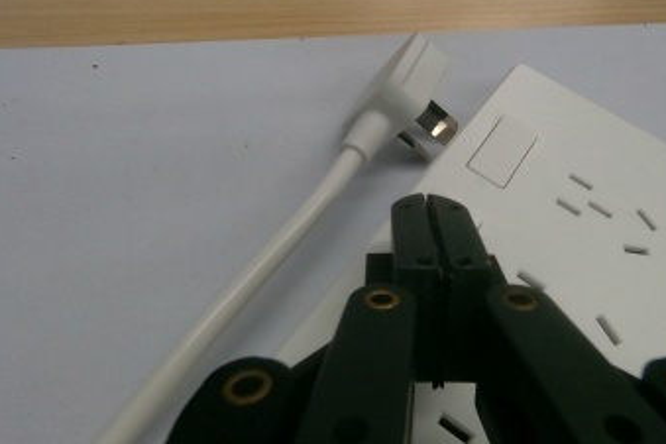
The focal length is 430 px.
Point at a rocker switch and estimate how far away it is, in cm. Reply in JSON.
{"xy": [501, 150], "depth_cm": 14.0}
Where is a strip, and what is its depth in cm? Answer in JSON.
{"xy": [594, 228], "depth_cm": 13.0}
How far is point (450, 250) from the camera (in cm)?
7.9
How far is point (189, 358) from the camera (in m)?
0.099
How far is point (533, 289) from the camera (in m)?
0.072
